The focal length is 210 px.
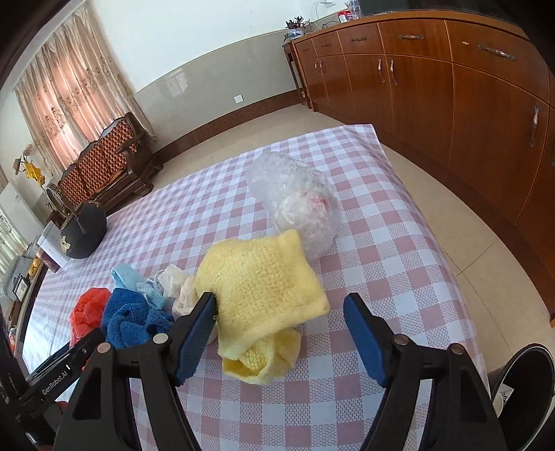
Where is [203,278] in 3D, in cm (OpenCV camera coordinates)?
(-4.4, 2.3, 11.7)

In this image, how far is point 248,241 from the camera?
0.378 feet

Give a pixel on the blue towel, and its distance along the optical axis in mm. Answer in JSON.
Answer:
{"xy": [128, 319], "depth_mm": 121}

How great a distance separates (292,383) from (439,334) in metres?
0.092

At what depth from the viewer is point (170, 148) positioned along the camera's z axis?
215.0 cm

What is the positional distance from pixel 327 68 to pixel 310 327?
1.626 metres

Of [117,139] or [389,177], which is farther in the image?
[117,139]

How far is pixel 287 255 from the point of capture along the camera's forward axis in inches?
3.97

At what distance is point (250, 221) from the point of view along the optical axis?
21.2cm

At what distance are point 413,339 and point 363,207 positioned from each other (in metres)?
0.116

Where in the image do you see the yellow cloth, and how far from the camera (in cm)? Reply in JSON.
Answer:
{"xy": [264, 288], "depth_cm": 9.5}

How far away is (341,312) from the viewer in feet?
0.410

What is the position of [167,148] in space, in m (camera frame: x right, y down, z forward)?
(-1.353, -1.083, 2.136)

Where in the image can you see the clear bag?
[298, 201]

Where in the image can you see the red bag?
(88, 312)

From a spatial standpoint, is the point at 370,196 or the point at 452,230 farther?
the point at 452,230

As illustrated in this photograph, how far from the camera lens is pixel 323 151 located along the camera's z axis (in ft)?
0.859

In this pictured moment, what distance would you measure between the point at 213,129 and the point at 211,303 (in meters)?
2.526

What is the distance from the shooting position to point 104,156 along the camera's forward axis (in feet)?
5.626

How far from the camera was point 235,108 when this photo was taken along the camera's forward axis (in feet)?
6.708

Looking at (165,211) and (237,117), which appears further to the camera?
(237,117)

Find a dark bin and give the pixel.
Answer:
[520,378]
